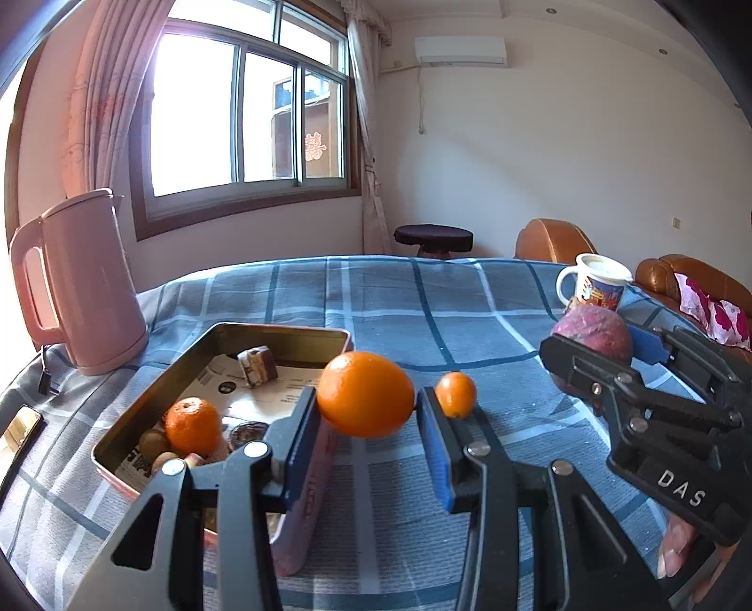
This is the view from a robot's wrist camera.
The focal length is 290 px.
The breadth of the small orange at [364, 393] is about four centimetres.
